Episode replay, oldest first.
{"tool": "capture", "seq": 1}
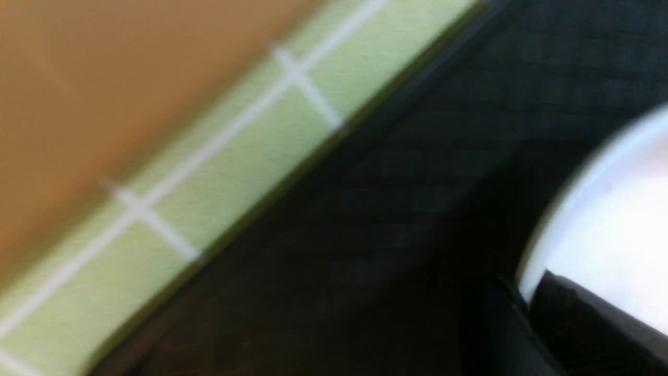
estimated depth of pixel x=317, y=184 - 12.0 centimeters
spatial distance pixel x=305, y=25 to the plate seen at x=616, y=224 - 10.1 centimeters
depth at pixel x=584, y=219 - 12.9 centimeters
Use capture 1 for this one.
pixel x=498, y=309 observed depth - 9.9 centimeters
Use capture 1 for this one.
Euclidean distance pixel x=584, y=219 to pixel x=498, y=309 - 4.8 centimeters
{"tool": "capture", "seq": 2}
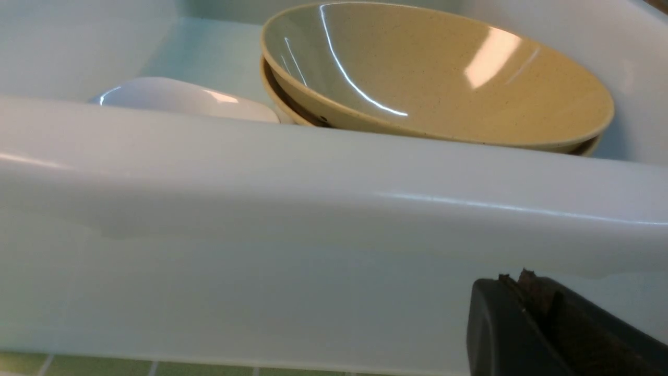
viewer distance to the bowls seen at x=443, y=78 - 40.5 centimeters
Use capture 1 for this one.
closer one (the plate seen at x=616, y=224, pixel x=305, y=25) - Pixel x=305, y=25
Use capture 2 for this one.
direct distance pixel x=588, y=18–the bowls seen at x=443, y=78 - 11.5 centimeters
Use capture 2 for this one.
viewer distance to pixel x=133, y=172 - 13.6 centimeters
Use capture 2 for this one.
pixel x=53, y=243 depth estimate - 16.1 centimeters
